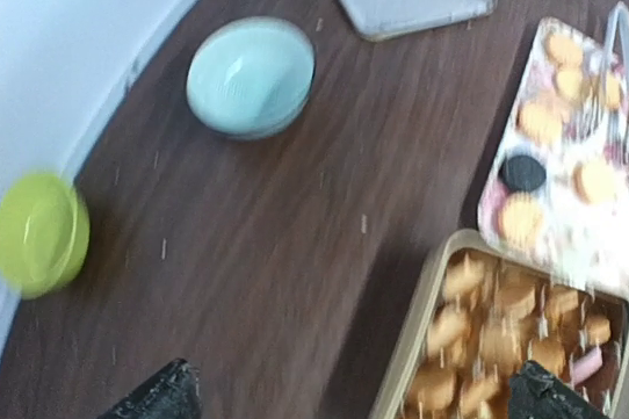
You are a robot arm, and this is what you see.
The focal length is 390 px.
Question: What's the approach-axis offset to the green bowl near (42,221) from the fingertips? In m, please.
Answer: The along-axis distance from the fingertips to the green bowl near (42,221) works out to 0.194 m.

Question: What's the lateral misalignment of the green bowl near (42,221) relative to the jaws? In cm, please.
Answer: To be in line with the green bowl near (42,221), the fingertips should slide 30.5 cm to the left.

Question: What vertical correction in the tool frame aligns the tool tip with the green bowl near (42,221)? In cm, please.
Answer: For the arm to point straight at the green bowl near (42,221), its up/down shift in the gripper frame is 6.8 cm down.

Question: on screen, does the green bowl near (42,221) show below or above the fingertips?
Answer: In the shot, the green bowl near (42,221) is above the fingertips.

